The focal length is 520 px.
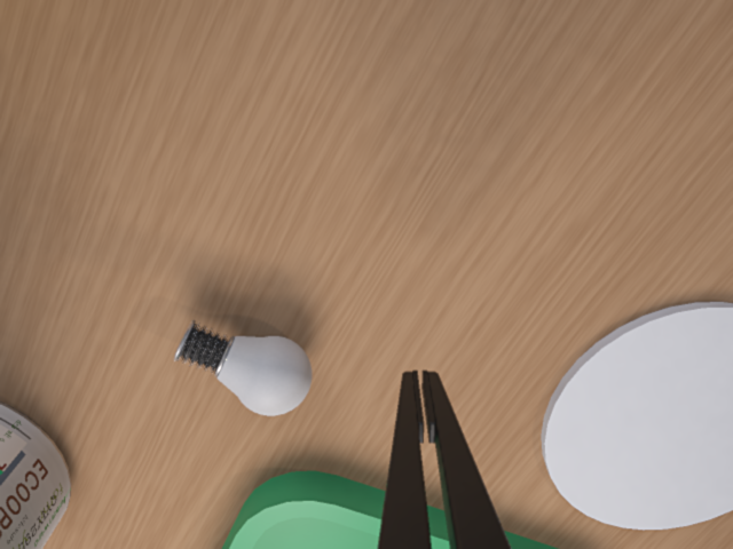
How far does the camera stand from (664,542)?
0.216m

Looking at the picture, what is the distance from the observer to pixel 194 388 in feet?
0.590

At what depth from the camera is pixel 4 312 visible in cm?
16.7

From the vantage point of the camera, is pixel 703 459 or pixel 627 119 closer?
pixel 627 119

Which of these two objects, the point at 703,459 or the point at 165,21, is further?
the point at 703,459

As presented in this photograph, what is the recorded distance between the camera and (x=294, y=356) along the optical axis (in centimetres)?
15.8

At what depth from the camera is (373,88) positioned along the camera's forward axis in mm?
143

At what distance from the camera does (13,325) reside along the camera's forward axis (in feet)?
0.553

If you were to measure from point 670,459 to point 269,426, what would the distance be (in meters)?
0.148

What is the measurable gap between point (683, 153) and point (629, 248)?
0.031 meters

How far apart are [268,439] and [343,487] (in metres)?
0.033

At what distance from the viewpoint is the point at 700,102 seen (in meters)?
0.146

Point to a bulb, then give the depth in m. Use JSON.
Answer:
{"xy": [252, 367], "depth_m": 0.153}

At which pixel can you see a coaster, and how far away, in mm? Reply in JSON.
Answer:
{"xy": [648, 421], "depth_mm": 185}

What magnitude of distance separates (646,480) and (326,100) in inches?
7.09

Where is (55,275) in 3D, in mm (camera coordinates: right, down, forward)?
(-97, 0, 162)

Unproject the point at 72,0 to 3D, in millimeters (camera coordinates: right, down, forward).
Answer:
(-75, -70, 133)

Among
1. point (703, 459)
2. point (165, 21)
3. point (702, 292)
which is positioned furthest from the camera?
point (703, 459)

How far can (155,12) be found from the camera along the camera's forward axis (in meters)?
0.134
